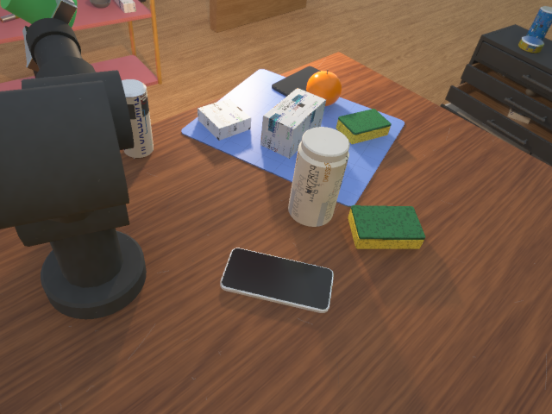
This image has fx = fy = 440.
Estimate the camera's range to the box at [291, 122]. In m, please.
0.808

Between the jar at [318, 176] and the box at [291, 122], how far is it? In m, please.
0.201

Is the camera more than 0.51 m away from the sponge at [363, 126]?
Yes.

